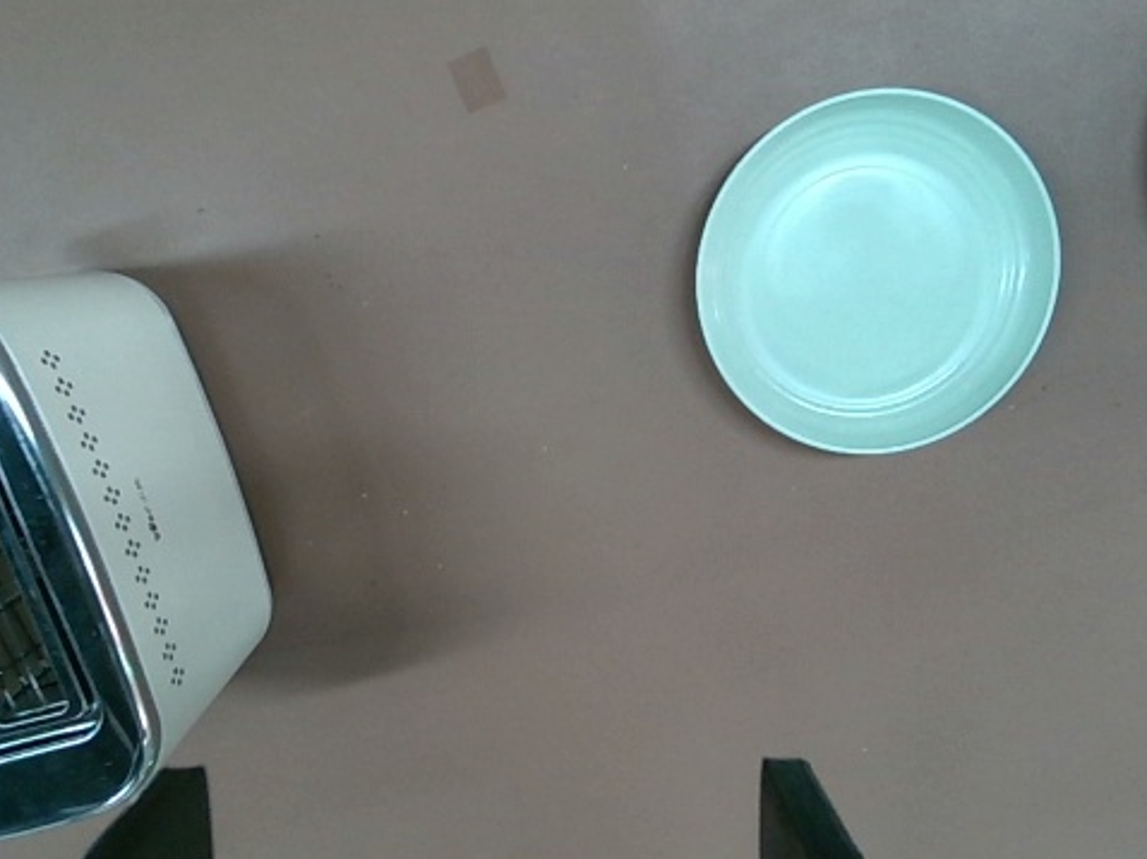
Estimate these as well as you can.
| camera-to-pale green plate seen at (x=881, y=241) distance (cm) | 52.1 |
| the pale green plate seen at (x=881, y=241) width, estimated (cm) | 20.0 |
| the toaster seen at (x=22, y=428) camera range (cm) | 38.2 |
